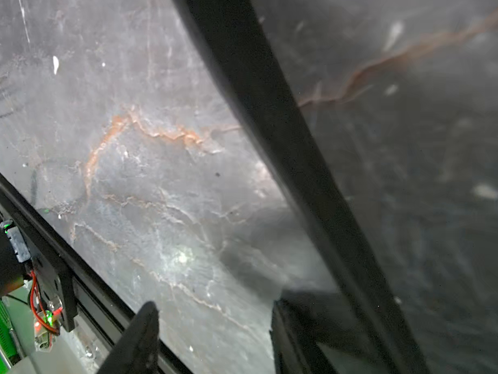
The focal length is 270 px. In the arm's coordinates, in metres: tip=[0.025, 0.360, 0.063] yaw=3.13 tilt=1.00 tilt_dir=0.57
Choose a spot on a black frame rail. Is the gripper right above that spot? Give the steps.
Black frame rail: at (20, 207)
Going straight down, the gripper lands at: (242, 294)
Error right in the image ≈ -0.191 m
Error up in the image ≈ -0.124 m, after correcting for the viewing angle (in raw pixels, the point is above the landing spot)
Image right, in the arm's axes = (cos(yaw), sin(yaw)) = (cos(3.13), sin(3.13)) = (-1.000, 0.012)
Image up, in the arm's axes = (-sin(yaw), cos(yaw)) = (-0.012, -1.000)
Move = error right · image right + error up · image up = -0.191 · (-1.000, 0.012) + (-0.124) · (-0.012, -1.000) = (0.192, 0.122) m
Target = tip + move = (0.025, 0.360) + (0.192, 0.122) = (0.217, 0.482) m
Length of the move = √(0.192² + 0.122²) = 0.227 m
Lined up (within 0.02 m)? 0.227 ≥ 0.02, so no
